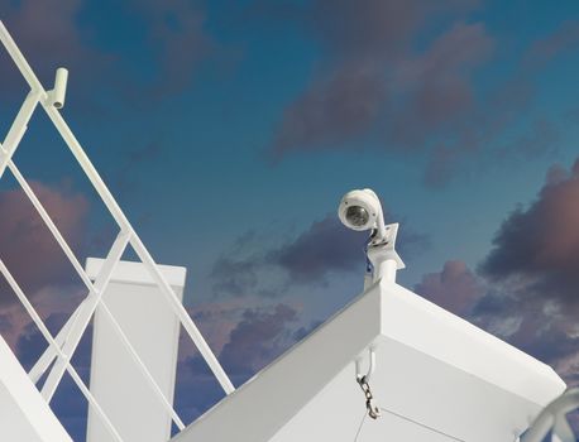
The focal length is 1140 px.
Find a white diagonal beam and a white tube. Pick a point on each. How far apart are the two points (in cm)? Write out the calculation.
White diagonal beam: pixel (85, 313), depth ≈ 441.2 cm
White tube: pixel (60, 89), depth ≈ 408.7 cm
Difference in the image plane ≈ 83.7 cm
Depth difference = 441.2 − 408.7 = 32.5 cm
Distance = √(difference in the image plane² + depth difference²) = √(83.7² + 32.5²) = 89.8 cm
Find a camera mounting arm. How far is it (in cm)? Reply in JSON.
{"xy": [383, 254], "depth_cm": 385.1}
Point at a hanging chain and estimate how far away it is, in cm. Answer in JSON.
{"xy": [368, 398], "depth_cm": 302.5}
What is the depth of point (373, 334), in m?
2.99
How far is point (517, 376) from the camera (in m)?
3.20
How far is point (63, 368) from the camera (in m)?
4.47
